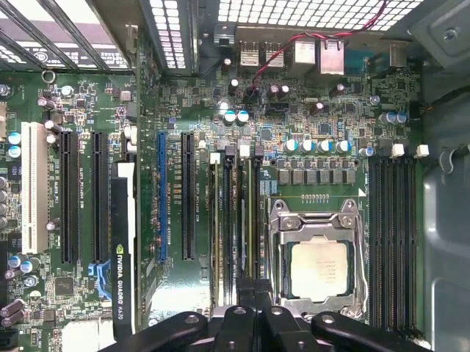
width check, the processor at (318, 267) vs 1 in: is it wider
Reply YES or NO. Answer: YES
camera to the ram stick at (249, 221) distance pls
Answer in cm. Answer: 21.2 cm
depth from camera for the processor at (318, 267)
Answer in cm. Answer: 21.4 cm
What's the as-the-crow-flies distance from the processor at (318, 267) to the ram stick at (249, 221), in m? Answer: 0.062 m
